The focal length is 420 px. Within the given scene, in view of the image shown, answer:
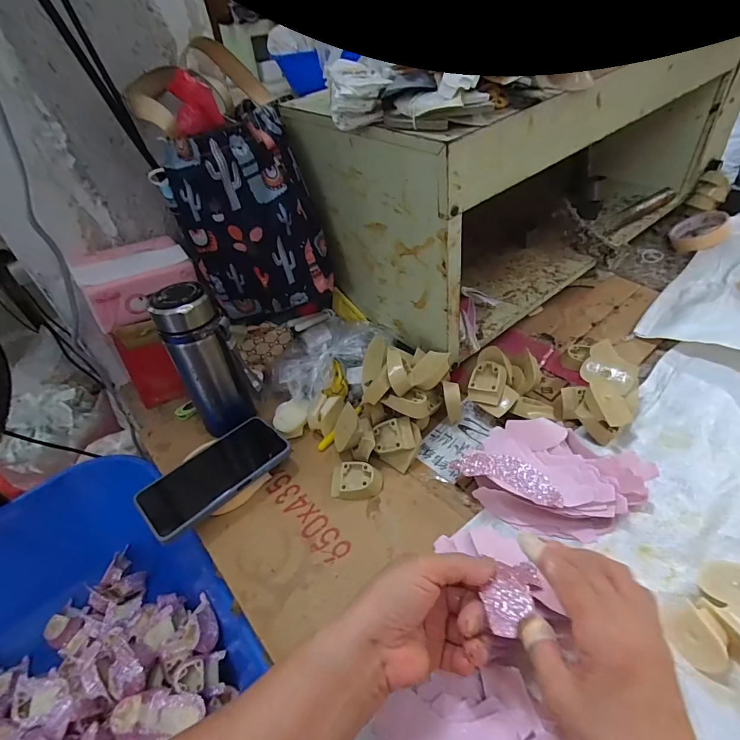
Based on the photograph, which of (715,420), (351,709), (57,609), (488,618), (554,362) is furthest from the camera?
(57,609)

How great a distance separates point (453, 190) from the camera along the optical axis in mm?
395

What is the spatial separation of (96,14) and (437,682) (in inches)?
28.30

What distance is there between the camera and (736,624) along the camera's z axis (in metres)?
0.32

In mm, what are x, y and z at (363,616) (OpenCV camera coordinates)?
(-4, 159, 273)

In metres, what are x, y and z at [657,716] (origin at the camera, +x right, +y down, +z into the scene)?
(0.154, 0.186, 0.227)

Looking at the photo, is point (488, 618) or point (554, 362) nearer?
point (488, 618)

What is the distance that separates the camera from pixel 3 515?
0.59 meters

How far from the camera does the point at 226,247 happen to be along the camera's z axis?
19.82 inches

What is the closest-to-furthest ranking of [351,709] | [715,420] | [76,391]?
[351,709] < [715,420] < [76,391]

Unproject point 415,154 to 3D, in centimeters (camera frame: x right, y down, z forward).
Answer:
(4.2, -20.2, 39.7)

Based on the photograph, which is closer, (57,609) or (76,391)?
(57,609)

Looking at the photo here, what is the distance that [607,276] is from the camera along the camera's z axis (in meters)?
0.71

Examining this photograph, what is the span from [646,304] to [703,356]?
12.1 centimetres

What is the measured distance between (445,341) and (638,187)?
1.887 feet

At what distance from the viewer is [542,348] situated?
2.015 feet

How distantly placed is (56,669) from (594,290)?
3.109ft

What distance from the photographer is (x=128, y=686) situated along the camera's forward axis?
46.8 centimetres

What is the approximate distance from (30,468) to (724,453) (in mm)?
1101

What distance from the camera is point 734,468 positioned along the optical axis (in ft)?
1.41

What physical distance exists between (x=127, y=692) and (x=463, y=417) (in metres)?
0.49

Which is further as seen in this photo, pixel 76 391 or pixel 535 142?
pixel 76 391

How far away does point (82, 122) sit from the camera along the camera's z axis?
19.31 inches
